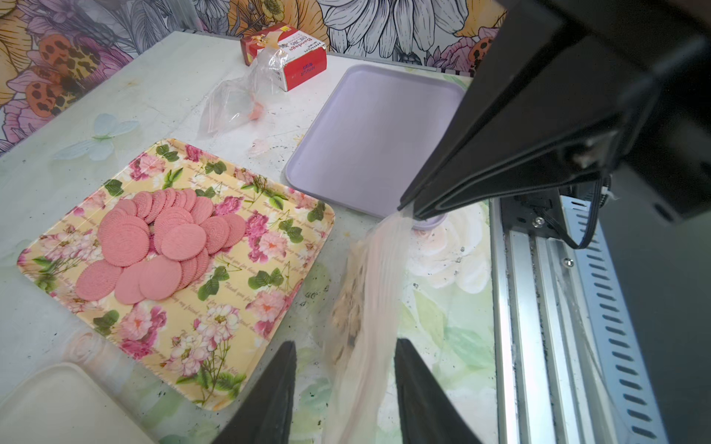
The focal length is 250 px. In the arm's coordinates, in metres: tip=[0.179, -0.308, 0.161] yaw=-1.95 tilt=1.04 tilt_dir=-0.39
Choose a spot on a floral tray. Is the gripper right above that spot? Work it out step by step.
Floral tray: at (230, 308)
Where the gripper would land: (346, 373)
Error right in the picture ≈ -0.119 m
Error up in the picture ≈ 0.054 m
Picture right, in the arm's axes = (cos(yaw), sin(yaw)) = (cos(-1.95), sin(-1.95)) = (-0.370, -0.929)
Picture up, in the arm's axes = (-sin(yaw), cos(yaw)) = (0.929, -0.370)
Move = error right × picture right + error up × picture up = -0.119 × (-0.370, -0.929) + 0.054 × (0.929, -0.370) = (0.094, 0.091) m
New position = tip + move = (0.179, -0.308) + (0.094, 0.091) = (0.273, -0.217) m
Distance to move = √(0.094² + 0.091²) = 0.131 m
Lined up (within 0.02 m)? 0.131 ≥ 0.02, so no
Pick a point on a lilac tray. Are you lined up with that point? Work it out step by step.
Lilac tray: at (369, 134)
Where the gripper would land: (346, 373)
Error right in the picture ≈ 0.035 m
Error up in the picture ≈ 0.306 m
Picture right, in the arm's axes = (cos(yaw), sin(yaw)) = (cos(-1.95), sin(-1.95)) = (-0.370, -0.929)
Picture up, in the arm's axes = (-sin(yaw), cos(yaw)) = (0.929, -0.370)
Move = error right × picture right + error up × picture up = 0.035 × (-0.370, -0.929) + 0.306 × (0.929, -0.370) = (0.271, -0.146) m
New position = tip + move = (0.179, -0.308) + (0.271, -0.146) = (0.450, -0.454) m
Distance to move = √(0.271² + (-0.146)²) = 0.308 m
Lined up (within 0.02 m)? 0.308 ≥ 0.02, so no
